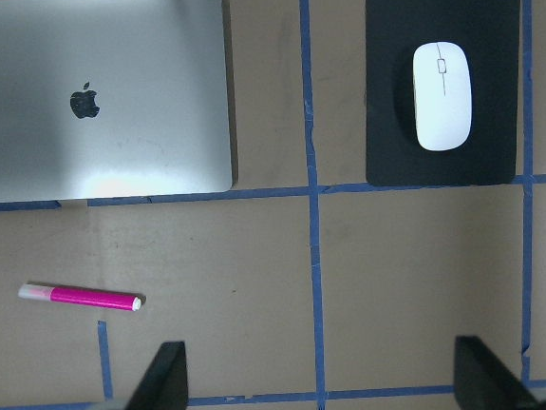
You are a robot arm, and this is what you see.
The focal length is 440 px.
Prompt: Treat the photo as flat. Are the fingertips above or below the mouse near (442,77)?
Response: below

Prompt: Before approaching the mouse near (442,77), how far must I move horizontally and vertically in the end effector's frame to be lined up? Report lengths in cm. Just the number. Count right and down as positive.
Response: [14.7, -13.8]

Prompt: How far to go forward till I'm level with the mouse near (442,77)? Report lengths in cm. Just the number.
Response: 30.7

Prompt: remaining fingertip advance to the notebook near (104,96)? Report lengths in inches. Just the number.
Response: 12.8

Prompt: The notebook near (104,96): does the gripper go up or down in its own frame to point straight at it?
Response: up

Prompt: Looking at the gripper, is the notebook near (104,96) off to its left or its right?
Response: left

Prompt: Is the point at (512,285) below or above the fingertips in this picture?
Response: above

